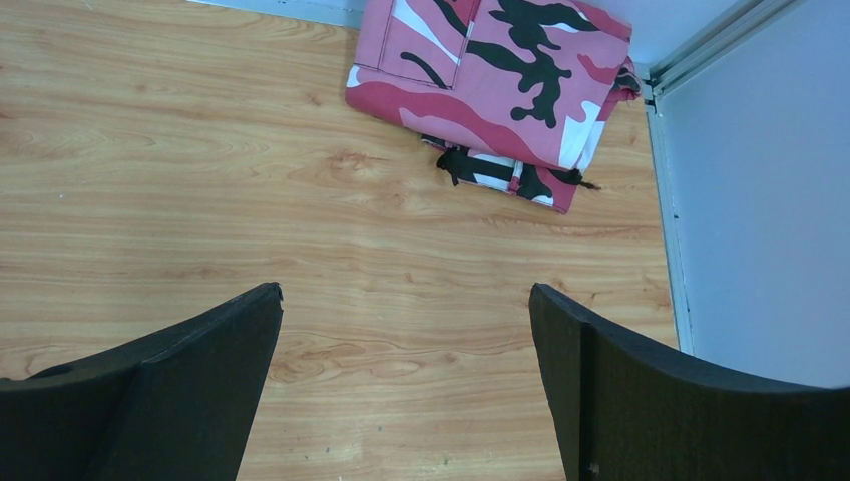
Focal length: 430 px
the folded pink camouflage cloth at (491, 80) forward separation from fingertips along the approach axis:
0.283 metres.
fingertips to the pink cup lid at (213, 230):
Not found.
